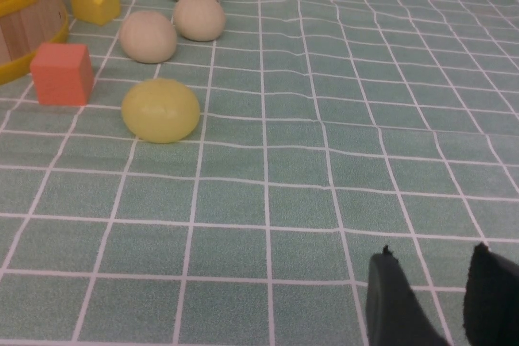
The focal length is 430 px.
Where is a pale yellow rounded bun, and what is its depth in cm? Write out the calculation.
Pixel: (148, 35)
Endpoints: (118, 37), (177, 37)
Span in the image = 177 - 118 = 59 px
Actual span ≈ 5.2 cm
Depth = focal length * actual span / span in the image = 430 * 5.2 / 59 = 37.9 cm
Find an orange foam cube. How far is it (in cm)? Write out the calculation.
Pixel: (61, 65)
Endpoints: (61, 43), (61, 105)
Span in the image = 105 - 43 = 62 px
Actual span ≈ 4.8 cm
Depth = focal length * actual span / span in the image = 430 * 4.8 / 62 = 33.3 cm
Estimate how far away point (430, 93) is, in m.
0.410
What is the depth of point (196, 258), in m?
0.253
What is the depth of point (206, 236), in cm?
26.5
